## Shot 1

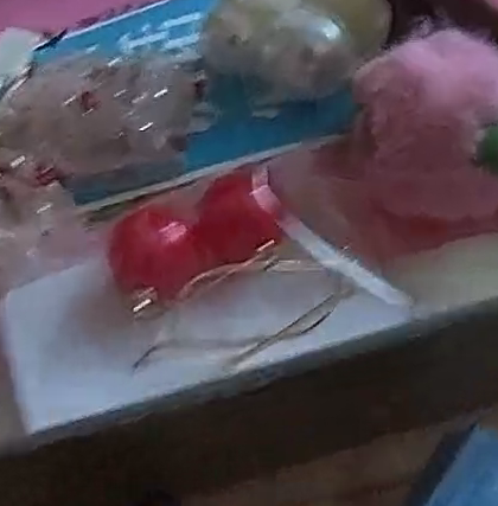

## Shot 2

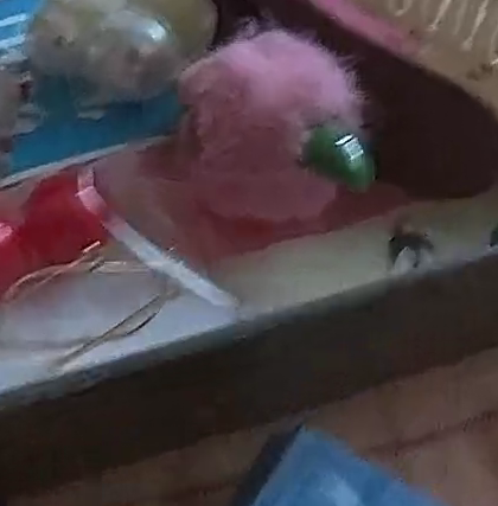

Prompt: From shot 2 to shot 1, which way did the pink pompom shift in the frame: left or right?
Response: right

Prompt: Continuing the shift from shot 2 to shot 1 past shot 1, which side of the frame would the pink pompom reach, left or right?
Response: right

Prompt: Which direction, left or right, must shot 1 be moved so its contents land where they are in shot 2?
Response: left

